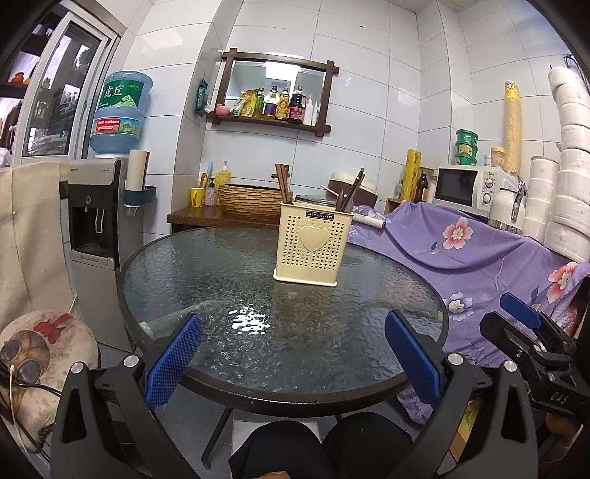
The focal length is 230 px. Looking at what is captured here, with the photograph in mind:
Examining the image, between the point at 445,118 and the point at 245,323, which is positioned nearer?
the point at 245,323

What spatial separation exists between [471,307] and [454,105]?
126.1 cm

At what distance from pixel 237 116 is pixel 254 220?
0.683 m

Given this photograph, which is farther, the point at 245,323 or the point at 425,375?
the point at 245,323

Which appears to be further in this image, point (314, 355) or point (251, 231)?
point (251, 231)

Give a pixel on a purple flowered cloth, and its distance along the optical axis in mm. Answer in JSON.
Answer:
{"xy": [461, 251], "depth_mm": 740}

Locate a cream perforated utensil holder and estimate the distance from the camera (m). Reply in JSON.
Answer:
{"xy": [311, 246], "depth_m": 0.437}

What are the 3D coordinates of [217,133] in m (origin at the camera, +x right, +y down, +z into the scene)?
(-0.488, -0.722, 1.238)

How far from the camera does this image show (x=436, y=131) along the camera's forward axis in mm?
1163

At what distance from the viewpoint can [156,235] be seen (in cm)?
98.9

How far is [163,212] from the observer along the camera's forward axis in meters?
0.962

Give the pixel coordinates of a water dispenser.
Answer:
(100, 214)

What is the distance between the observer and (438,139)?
1146 mm

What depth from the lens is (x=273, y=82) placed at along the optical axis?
1.179m

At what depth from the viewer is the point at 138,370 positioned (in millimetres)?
62

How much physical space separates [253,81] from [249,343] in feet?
4.969

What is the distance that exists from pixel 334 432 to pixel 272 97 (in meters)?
1.522

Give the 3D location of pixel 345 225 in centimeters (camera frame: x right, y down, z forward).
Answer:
(9.7, -4.3, 42.5)

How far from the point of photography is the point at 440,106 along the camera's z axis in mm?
1076

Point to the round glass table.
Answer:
[229, 295]

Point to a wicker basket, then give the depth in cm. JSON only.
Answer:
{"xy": [247, 199], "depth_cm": 97.4}

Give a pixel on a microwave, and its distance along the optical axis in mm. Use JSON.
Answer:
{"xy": [465, 186], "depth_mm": 869}

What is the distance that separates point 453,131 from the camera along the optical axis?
101.8cm
